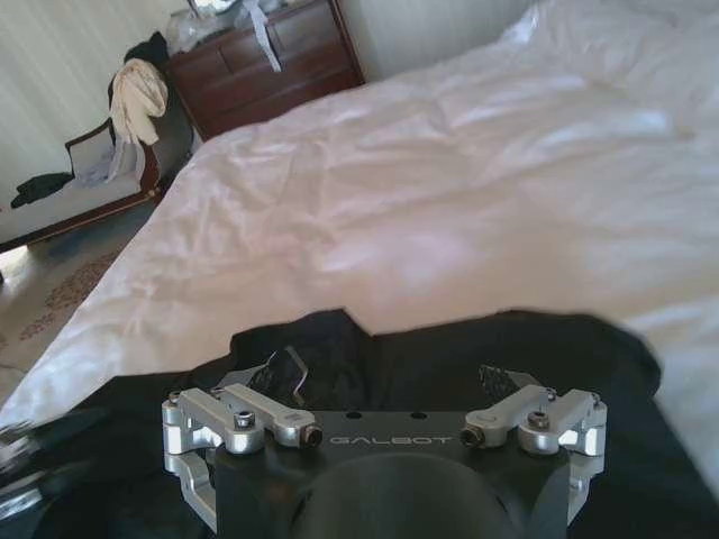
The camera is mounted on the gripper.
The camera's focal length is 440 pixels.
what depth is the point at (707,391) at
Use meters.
It's 0.315 m away.
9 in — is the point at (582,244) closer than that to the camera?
no
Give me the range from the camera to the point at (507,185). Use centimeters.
Roughly 61.8 cm.
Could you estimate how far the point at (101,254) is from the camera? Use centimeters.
Roughly 303.3 cm from the viewpoint.
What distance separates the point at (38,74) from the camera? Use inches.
125.2 in from the camera.
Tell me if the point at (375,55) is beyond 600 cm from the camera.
no
